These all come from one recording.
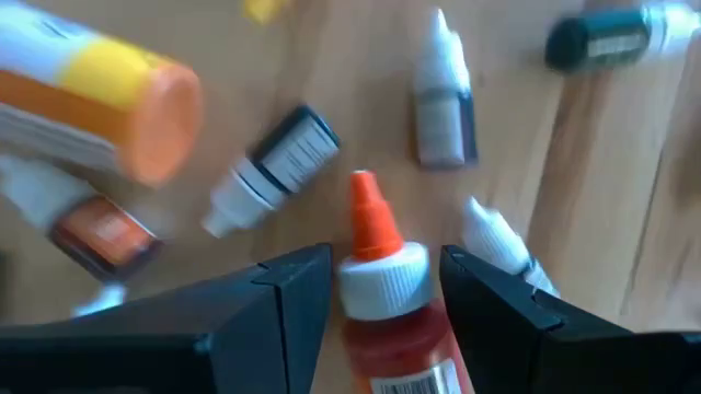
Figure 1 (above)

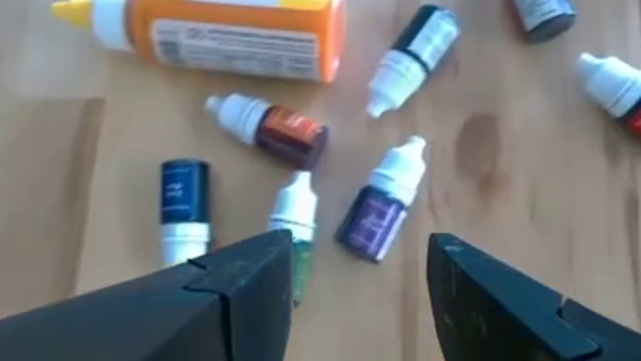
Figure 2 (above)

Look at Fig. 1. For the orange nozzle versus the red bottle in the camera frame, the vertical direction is up.
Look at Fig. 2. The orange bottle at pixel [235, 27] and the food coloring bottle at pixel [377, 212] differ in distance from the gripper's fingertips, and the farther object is the orange bottle.
